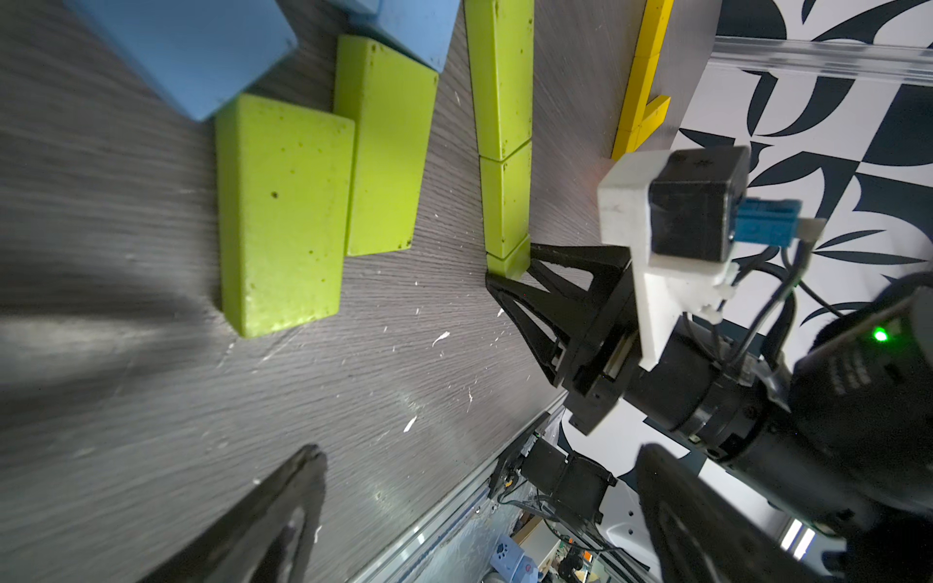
### What's the approach-axis offset to the blue block @ (199, 47) from the fingertips, in centimeters? Reply in plain English.
Counting only the direction the gripper points, the blue block @ (199, 47) is ahead of the jaw tips by 1.2 centimetres.

### Could you tell me how far to the left or right the blue block @ (199, 47) is from the fingers, in centimeters? Reply in plain English.
Compared with the fingertips, the blue block @ (199, 47) sits off to the side by 5.3 centimetres left.

### sideways move needed to align with the longer lime block @ (283, 146), in centimeters? Reply in plain English.
The lateral move that lines the hand up with the longer lime block @ (283, 146) is 4.7 centimetres left.

### Looking at the wrist camera feed, what's the up/down separation between the longer lime block @ (283, 146) and the gripper's pointing line, in centimeters? Reply in plain English.
Aligning the fingers with the longer lime block @ (283, 146), as seen in the wrist camera, takes a vertical move of 7.9 centimetres up.

### Tell me how much farther the gripper must advance to line up with the longer lime block @ (283, 146). (in centimeters) Reply in plain English.
Moving straight along its axis, the tool tip reaches the level of the longer lime block @ (283, 146) after 2.4 centimetres.

